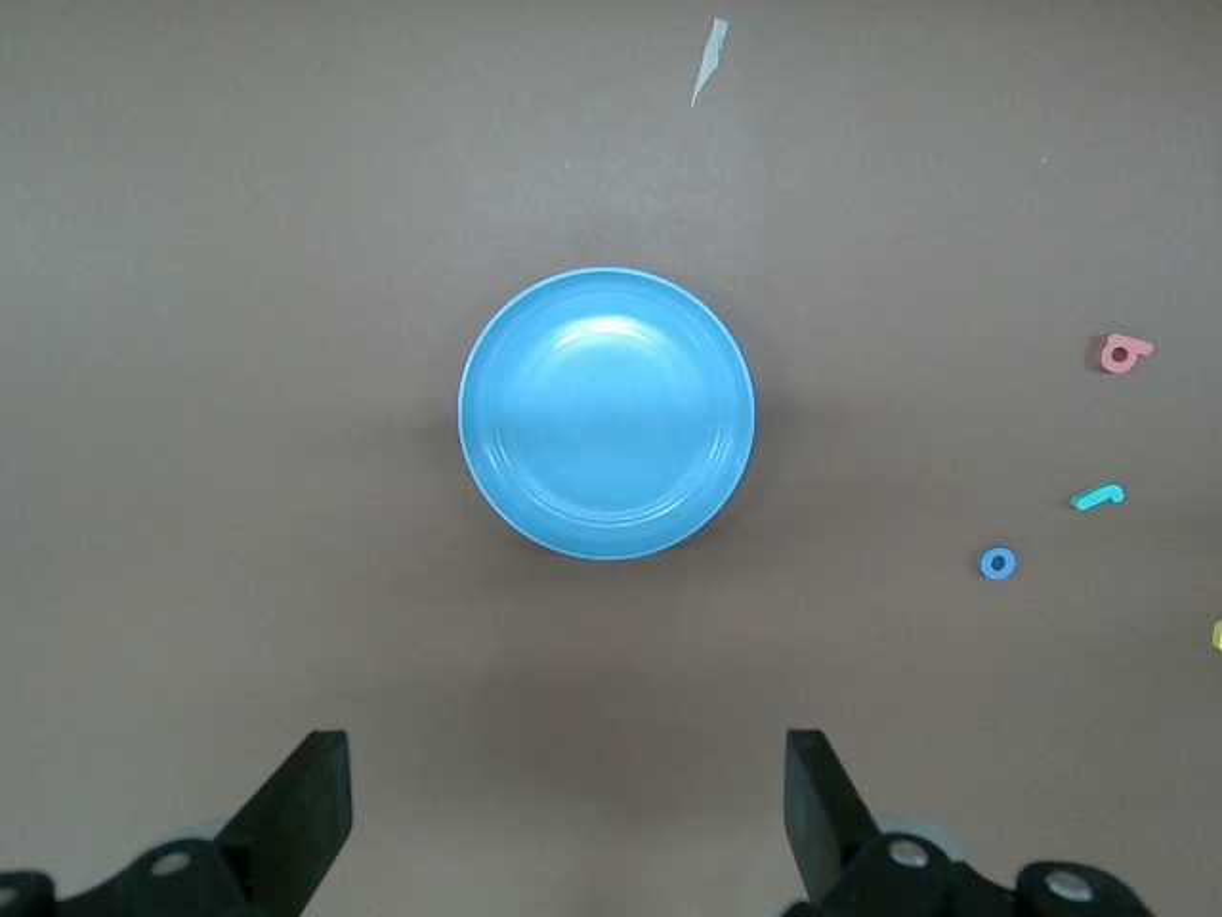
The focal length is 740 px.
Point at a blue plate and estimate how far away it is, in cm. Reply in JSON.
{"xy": [608, 402], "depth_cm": 51.1}
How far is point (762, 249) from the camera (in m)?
0.494
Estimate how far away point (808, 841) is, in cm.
13.3
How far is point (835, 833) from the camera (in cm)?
11.4
